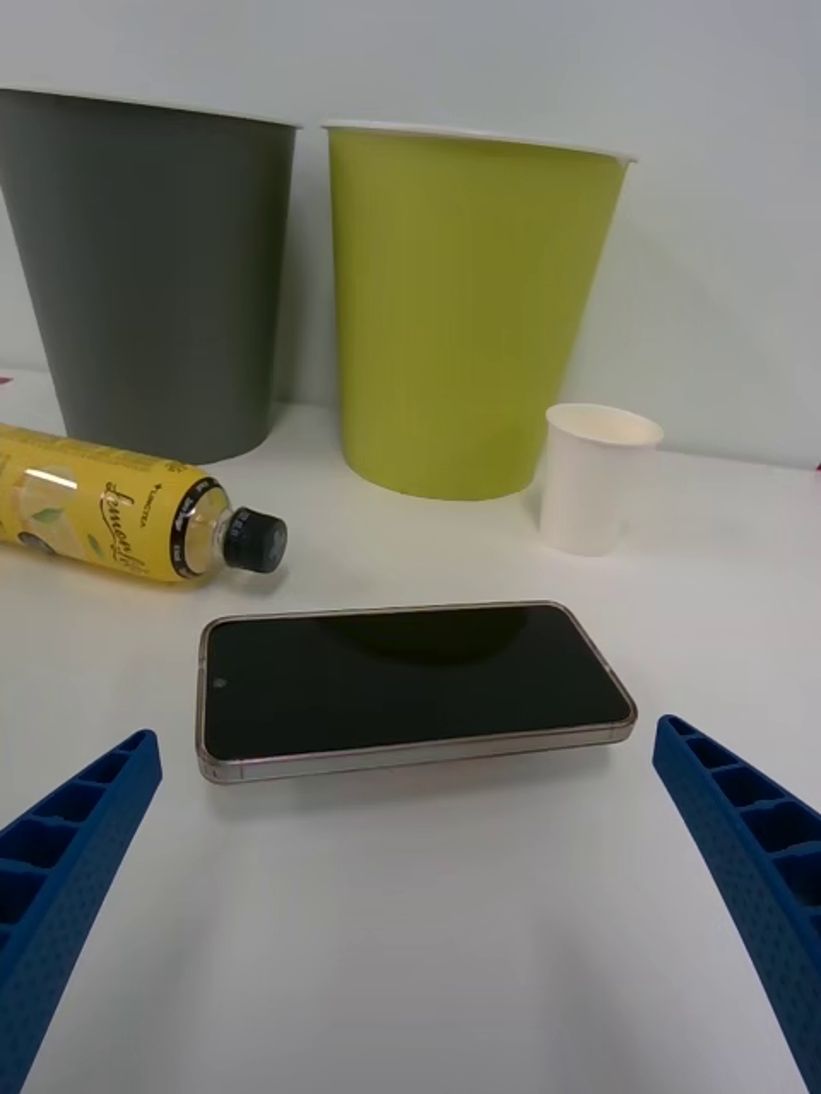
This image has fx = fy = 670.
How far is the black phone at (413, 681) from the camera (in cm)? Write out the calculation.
Physical size ≈ 16.2 cm
Edge pixels: (199, 703), (606, 662)
Size in pixels = √((606 − 199)² + (703 − 662)²) = 409 px
Depth = focal length × physical size ÷ size in pixels = 670 × 16.2 ÷ 409 = 26.5 cm
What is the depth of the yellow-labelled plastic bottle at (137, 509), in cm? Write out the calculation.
Physical size ≈ 6.1 cm
Edge pixels: (124, 571), (149, 456)
Size in pixels = √((149 − 124)² + (571 − 456)²) = 118 px
Depth = focal length × physical size ÷ size in pixels = 670 × 6.1 ÷ 118 = 34.6 cm
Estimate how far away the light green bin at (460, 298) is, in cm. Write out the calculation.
Physical size ≈ 22.9 cm
Edge pixels: (439, 498), (480, 134)
Size in pixels = √((480 − 439)² + (498 − 134)²) = 366 px
Depth = focal length × physical size ÷ size in pixels = 670 × 22.9 ÷ 366 = 41.9 cm
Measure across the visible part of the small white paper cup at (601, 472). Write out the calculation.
Physical size ≈ 9.8 cm
Edge pixels: (596, 553), (606, 407)
Size in pixels = √((606 − 596)² + (553 − 407)²) = 146 px
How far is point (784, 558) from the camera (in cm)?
46.6
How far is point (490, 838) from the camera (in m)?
0.246
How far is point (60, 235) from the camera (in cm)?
40.5
